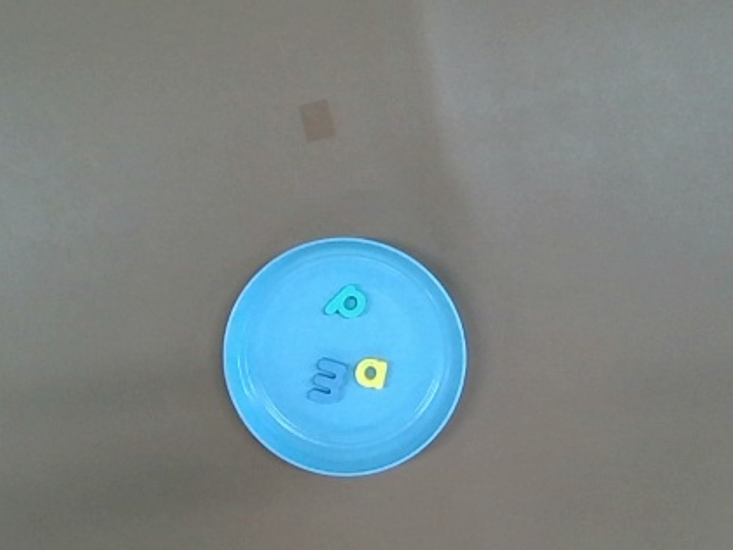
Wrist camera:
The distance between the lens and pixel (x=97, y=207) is 567 mm.
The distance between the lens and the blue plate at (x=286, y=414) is 568 mm.
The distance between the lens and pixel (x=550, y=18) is 550 mm.
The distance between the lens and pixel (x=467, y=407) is 575 mm.
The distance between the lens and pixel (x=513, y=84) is 554 mm.
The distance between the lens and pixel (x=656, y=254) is 564 mm.
